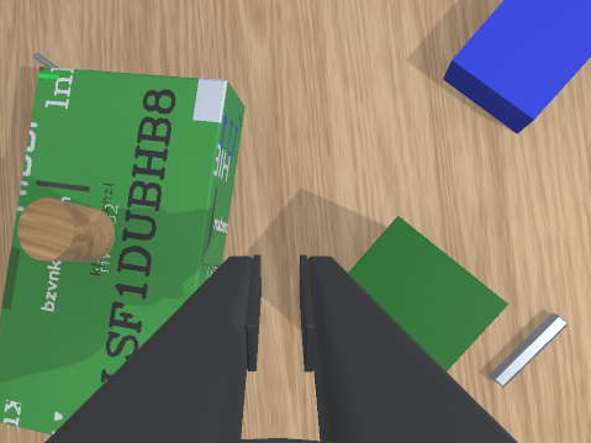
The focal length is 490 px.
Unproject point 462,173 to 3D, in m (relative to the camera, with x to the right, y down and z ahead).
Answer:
(0.066, -0.019, 0.201)

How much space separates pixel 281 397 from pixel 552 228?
4.92 inches

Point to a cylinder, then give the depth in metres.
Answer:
[64, 231], 0.155 metres

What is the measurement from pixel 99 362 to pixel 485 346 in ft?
0.487

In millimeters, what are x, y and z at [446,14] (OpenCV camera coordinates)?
(60, -84, 208)

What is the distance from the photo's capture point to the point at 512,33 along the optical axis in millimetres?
186

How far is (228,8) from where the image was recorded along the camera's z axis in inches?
8.64

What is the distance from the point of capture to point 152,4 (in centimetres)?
22.4

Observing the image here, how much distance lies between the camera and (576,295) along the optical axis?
19.1 centimetres

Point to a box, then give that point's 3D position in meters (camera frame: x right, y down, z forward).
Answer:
(157, 215), at (-0.052, -0.002, 0.181)

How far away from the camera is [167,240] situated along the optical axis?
17.9 centimetres

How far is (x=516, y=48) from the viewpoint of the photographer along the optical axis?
0.185 meters

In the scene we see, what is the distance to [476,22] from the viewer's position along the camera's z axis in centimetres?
20.6

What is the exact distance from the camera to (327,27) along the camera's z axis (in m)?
0.213

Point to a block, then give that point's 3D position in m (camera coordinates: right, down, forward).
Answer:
(427, 293), at (0.041, 0.023, 0.156)
